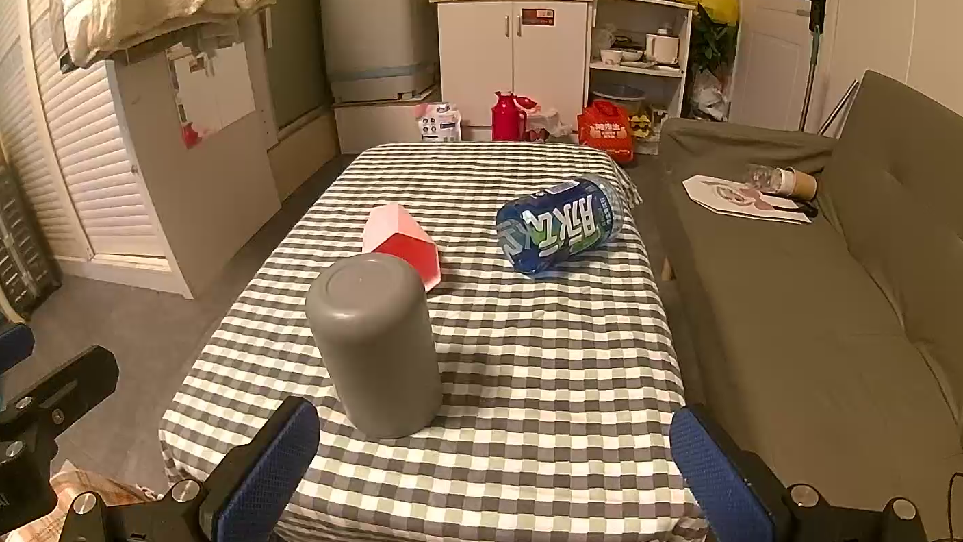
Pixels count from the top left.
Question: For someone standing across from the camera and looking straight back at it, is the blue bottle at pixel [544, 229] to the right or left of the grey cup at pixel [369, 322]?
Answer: Left

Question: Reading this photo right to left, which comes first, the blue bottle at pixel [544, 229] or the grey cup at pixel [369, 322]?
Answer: The blue bottle

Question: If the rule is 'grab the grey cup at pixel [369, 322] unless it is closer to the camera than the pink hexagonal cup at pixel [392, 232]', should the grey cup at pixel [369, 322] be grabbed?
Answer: No

